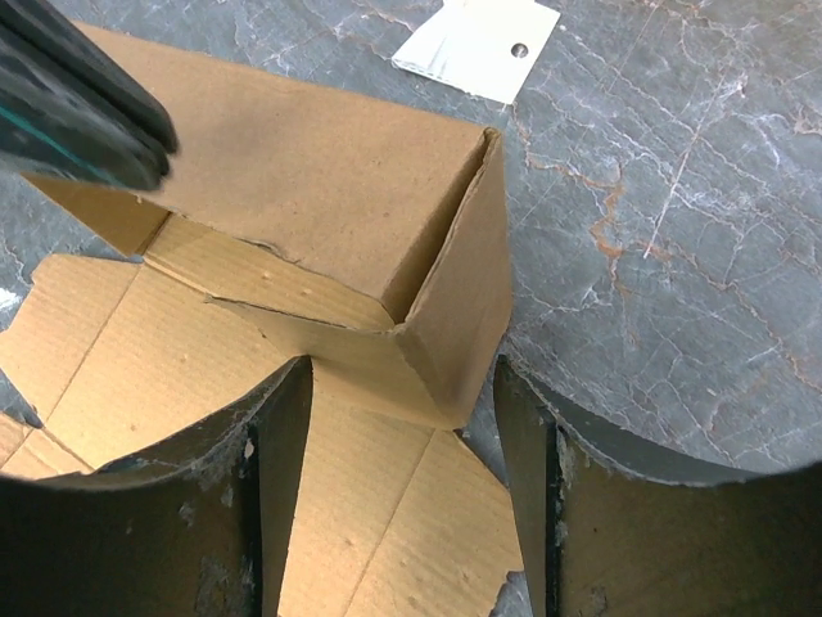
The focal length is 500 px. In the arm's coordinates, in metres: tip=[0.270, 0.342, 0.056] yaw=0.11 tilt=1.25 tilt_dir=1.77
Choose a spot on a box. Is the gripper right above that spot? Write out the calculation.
Box: pixel (335, 230)
Where the gripper would land: (401, 370)
Error right in the picture ≈ -0.001 m
Error up in the picture ≈ 0.019 m
Picture right, in the arm's axes = (cos(yaw), sin(yaw)) = (cos(0.11), sin(0.11)) = (0.994, 0.110)
Picture up, in the arm's axes = (-sin(yaw), cos(yaw)) = (-0.110, 0.994)
Move = error right × picture right + error up × picture up = -0.001 × (0.994, 0.110) + 0.019 × (-0.110, 0.994) = (-0.003, 0.019) m
Target = tip + move = (0.270, 0.342) + (-0.003, 0.019) = (0.267, 0.361) m
Distance to move = √((-0.003)² + 0.019²) = 0.019 m
Lined up (within 0.02 m)? 0.019 < 0.02, so yes
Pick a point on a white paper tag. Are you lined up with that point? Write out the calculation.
White paper tag: pixel (480, 45)
Where the gripper would land: (401, 370)
Error right in the picture ≈ 0.030 m
Error up in the picture ≈ 0.161 m
Picture right, in the arm's axes = (cos(yaw), sin(yaw)) = (cos(0.11), sin(0.11)) = (0.994, 0.110)
Picture up, in the arm's axes = (-sin(yaw), cos(yaw)) = (-0.110, 0.994)
Move = error right × picture right + error up × picture up = 0.030 × (0.994, 0.110) + 0.161 × (-0.110, 0.994) = (0.012, 0.163) m
Target = tip + move = (0.270, 0.342) + (0.012, 0.163) = (0.282, 0.505) m
Distance to move = √(0.012² + 0.163²) = 0.163 m
Lined up (within 0.02 m)? 0.163 ≥ 0.02, so no
